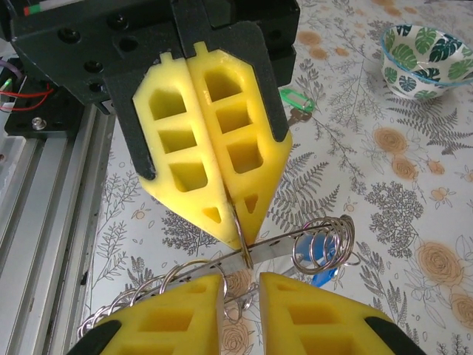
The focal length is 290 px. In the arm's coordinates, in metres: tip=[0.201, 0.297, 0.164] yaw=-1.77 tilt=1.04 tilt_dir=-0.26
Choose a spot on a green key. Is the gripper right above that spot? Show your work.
Green key: at (296, 97)
Where the gripper would land: (220, 337)
Offset right in the image ~ 0.091 m
Offset up in the image ~ 0.267 m
Image right, in the arm's axes = (cos(yaw), sin(yaw)) = (cos(-1.77), sin(-1.77)) = (-0.198, -0.980)
Image up, in the arm's axes = (-sin(yaw), cos(yaw)) = (0.980, -0.198)
Move = offset right * image right + offset up * image up = 0.091 * (-0.198, -0.980) + 0.267 * (0.980, -0.198) = (0.244, -0.142) m
Target = tip + move = (0.201, 0.297) + (0.244, -0.142) = (0.445, 0.155) m
Distance to move = sqrt(0.244**2 + (-0.142)**2) = 0.282 m
Lined up (within 0.02 m)? 0.282 >= 0.02, so no
